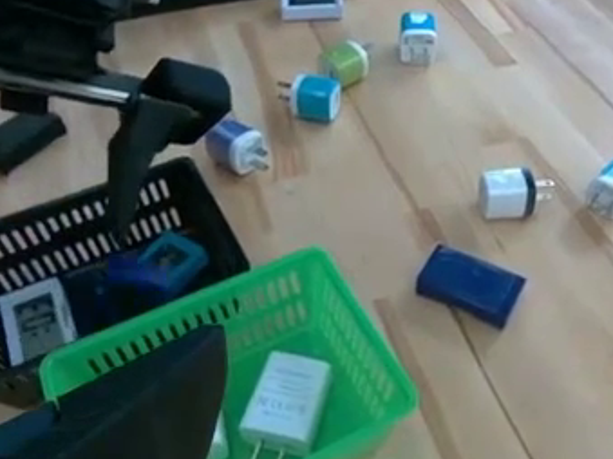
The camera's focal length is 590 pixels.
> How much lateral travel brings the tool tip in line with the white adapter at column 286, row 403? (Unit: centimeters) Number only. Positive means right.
-6.7
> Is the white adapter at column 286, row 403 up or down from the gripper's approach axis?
down
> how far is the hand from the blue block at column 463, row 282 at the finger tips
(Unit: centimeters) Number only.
26.2
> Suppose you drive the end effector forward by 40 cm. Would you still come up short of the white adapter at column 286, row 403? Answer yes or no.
No.
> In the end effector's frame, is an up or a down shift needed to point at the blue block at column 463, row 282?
down
